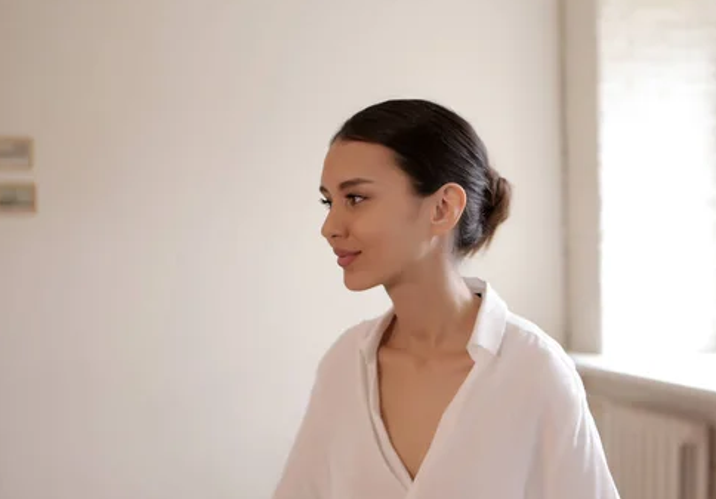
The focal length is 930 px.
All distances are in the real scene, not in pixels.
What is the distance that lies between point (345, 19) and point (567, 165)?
2.99 ft

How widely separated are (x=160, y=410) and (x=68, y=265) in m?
0.50

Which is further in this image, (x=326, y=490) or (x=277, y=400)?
(x=277, y=400)

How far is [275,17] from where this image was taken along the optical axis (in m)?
2.88

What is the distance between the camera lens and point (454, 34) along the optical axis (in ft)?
10.1

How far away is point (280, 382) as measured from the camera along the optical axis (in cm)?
287

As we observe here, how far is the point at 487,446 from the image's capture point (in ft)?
3.97

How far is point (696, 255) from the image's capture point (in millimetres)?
3086

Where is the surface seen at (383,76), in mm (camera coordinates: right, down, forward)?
(83, -556, 2998)

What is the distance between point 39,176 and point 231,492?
1094 mm

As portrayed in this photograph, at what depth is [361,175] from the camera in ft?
4.22

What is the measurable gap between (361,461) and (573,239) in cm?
206

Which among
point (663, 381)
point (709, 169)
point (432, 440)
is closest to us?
point (432, 440)

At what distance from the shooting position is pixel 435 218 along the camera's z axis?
1.32 metres

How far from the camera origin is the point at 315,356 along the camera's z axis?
9.55ft

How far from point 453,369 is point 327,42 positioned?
5.93 ft

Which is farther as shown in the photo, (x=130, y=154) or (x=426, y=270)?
(x=130, y=154)

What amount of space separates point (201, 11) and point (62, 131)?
0.55 metres

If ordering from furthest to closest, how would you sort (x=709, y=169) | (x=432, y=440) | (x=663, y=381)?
(x=709, y=169), (x=663, y=381), (x=432, y=440)

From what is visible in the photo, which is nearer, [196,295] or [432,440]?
[432,440]

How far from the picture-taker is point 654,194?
3055 mm

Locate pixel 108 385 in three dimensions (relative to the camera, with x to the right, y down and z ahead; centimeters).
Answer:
(-73, 40, 271)

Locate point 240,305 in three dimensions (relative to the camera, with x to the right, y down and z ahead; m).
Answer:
(-0.36, 0.17, 2.83)
